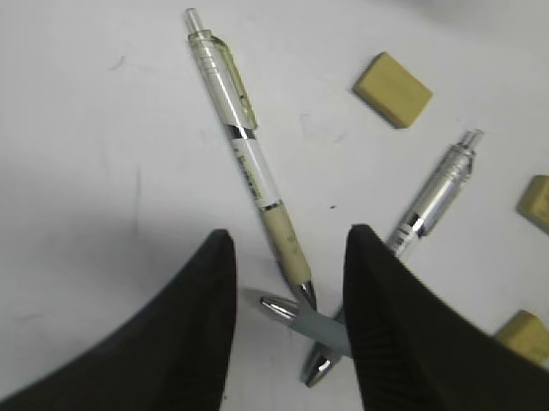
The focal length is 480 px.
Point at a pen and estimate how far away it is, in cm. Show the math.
Pixel: (212, 55)
Endpoints: (193, 9), (315, 306)
Size in the image = sqrt((315 - 193)^2 + (306 - 9)^2) = 321 px
True size ≈ 14.9 cm
Depth = focal length * true size / size in the image = 480 * 14.9 / 321 = 22.3 cm
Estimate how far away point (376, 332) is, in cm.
8.9
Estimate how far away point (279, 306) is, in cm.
22.2
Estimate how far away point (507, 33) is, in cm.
25.1
